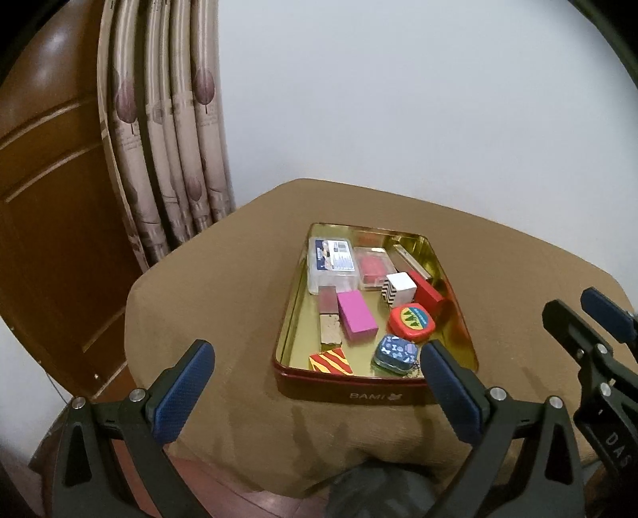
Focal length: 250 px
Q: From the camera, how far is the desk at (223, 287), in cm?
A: About 34.0 centimeters
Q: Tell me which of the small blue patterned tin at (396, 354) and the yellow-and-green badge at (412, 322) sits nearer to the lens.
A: The small blue patterned tin
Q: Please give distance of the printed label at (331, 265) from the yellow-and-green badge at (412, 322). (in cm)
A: About 12.4 centimeters
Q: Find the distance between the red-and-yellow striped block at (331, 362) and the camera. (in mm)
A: About 195 millimeters
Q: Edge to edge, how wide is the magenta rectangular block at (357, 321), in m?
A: About 0.033 meters
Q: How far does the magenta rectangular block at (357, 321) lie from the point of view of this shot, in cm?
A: About 25.7 centimeters
